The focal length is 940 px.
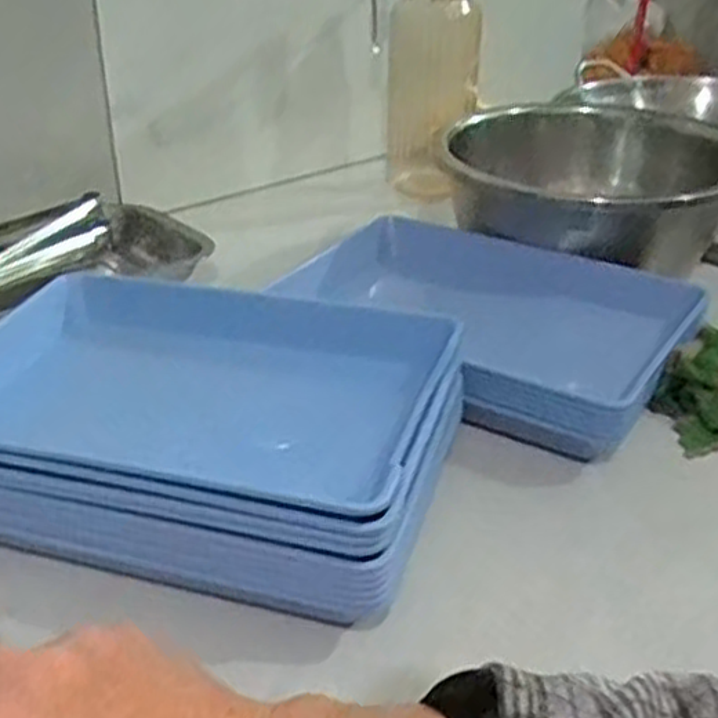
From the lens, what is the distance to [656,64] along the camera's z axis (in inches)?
50.62

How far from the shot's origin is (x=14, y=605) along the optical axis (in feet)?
1.573

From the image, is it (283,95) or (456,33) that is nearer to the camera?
(456,33)

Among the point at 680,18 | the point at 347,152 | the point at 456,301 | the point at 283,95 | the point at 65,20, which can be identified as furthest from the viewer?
the point at 680,18

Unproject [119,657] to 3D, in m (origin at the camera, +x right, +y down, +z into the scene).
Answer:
(-0.073, 0.091, 0.284)

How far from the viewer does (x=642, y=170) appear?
0.753 metres

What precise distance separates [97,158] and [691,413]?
0.566 m

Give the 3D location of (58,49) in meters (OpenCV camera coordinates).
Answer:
(-0.261, -0.269, 0.810)

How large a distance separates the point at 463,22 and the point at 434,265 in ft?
0.900

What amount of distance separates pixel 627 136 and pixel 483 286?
0.170 m

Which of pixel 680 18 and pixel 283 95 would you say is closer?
pixel 283 95

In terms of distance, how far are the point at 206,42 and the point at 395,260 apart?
1.025 feet

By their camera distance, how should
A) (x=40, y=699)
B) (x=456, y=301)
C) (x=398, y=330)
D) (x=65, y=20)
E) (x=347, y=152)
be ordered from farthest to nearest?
(x=347, y=152)
(x=65, y=20)
(x=456, y=301)
(x=398, y=330)
(x=40, y=699)

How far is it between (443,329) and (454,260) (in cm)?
15.8

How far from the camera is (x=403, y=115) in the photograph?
0.905 meters

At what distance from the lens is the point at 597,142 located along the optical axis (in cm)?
74.2

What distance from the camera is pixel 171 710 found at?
0.897 ft

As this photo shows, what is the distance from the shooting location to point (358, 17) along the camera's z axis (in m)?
0.935

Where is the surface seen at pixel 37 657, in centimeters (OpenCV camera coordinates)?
(-9.6, 8.9, 27.7)

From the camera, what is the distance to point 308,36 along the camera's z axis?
3.010ft

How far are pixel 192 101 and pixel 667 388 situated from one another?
53.2cm

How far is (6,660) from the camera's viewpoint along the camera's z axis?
28.0 cm

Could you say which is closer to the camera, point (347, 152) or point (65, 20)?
point (65, 20)
